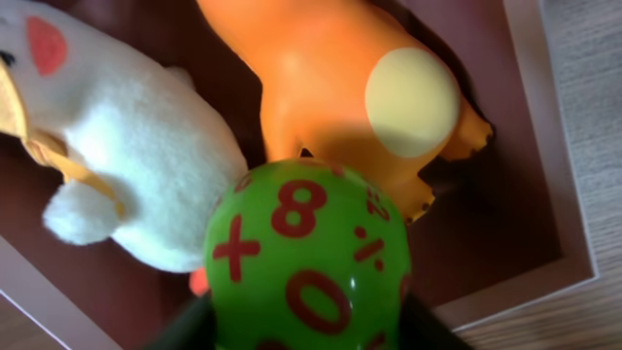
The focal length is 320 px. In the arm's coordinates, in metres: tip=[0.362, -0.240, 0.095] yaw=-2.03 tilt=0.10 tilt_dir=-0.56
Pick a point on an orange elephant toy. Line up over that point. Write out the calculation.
Orange elephant toy: pixel (365, 105)
Where the gripper would land: (309, 174)
Offset right in the picture ≈ 0.019 m
Offset up in the picture ≈ 0.050 m
Picture right, in the arm's axes = (cos(yaw), sin(yaw)) = (cos(-2.03), sin(-2.03)) = (-0.443, -0.896)
Picture up, in the arm's axes = (-sin(yaw), cos(yaw)) = (0.896, -0.443)
Move = offset right × picture right + offset up × picture up = 0.019 × (-0.443, -0.896) + 0.050 × (0.896, -0.443) = (0.036, -0.039) m
Target = tip + move = (0.362, -0.240) + (0.036, -0.039) = (0.398, -0.279) m
Distance to move = √(0.036² + (-0.039)²) = 0.053 m
Lined up to begin with (within 0.02 m)? 0.053 ≥ 0.02, so no
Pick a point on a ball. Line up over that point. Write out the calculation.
Ball: pixel (307, 254)
Where the gripper would land: (309, 174)
Offset right in the picture ≈ -0.001 m
Offset up in the picture ≈ 0.024 m, after correcting for the viewing angle (in raw pixels, the point is below the landing spot)
Picture right, in the arm's axes = (cos(yaw), sin(yaw)) = (cos(-2.03), sin(-2.03)) = (-0.443, -0.896)
Picture up, in the arm's axes = (-sin(yaw), cos(yaw)) = (0.896, -0.443)
Move = offset right × picture right + offset up × picture up = -0.001 × (-0.443, -0.896) + 0.024 × (0.896, -0.443) = (0.022, -0.010) m
Target = tip + move = (0.362, -0.240) + (0.022, -0.010) = (0.384, -0.250) m
Distance to move = √(0.022² + (-0.010)²) = 0.024 m
Lined up to begin with (within 0.02 m)? 0.024 ≥ 0.02, so no
